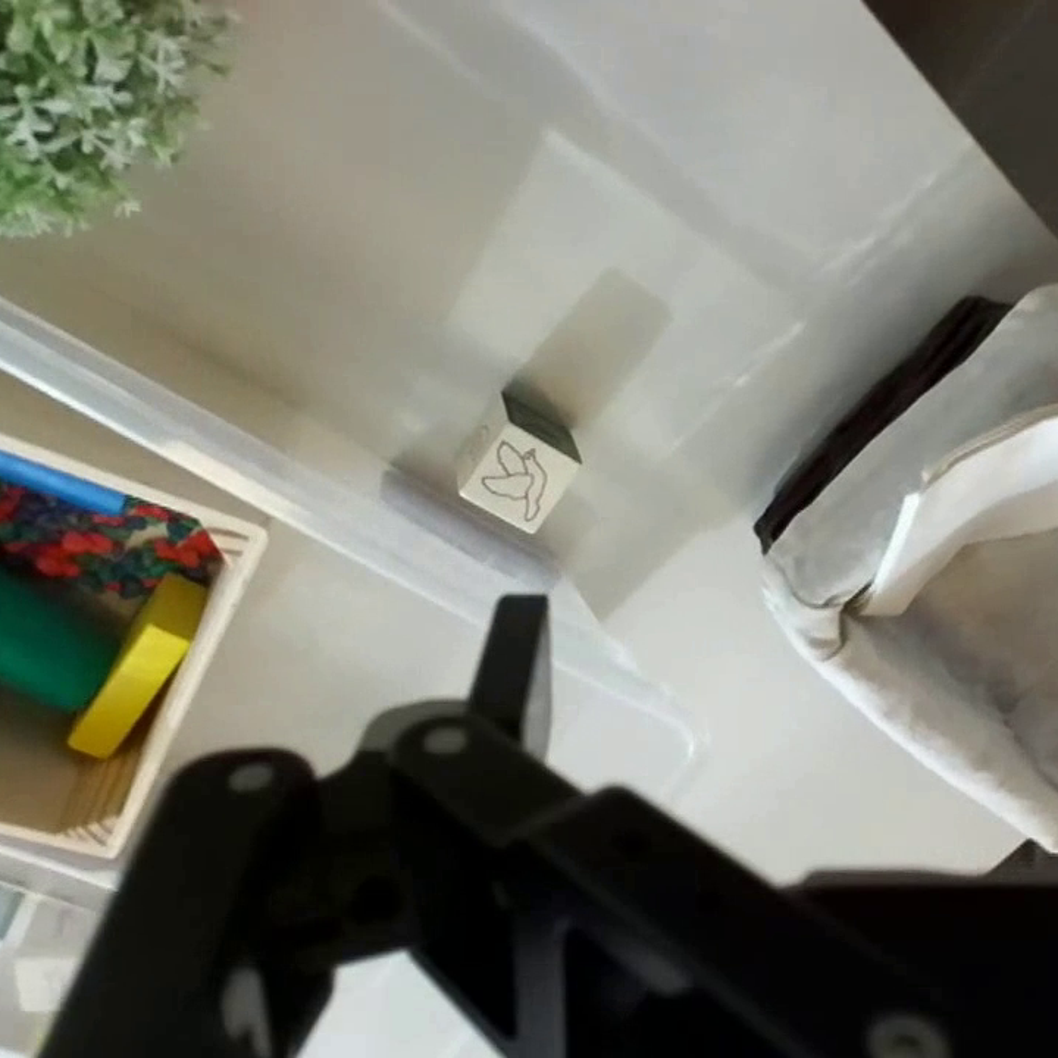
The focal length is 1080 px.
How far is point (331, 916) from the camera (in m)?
0.114
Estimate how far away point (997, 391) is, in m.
0.321
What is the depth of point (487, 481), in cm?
35.7
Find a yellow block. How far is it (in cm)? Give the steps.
Location: (163, 626)
Endpoints: (92, 756), (190, 582)
Apparent span = √((190 − 92)² + (756 − 582)²) = 200 px
True span ≈ 6.7 cm
Distance from the camera = focal length × true span / apparent span = 1080 × 6.7 / 200 = 36.2 cm
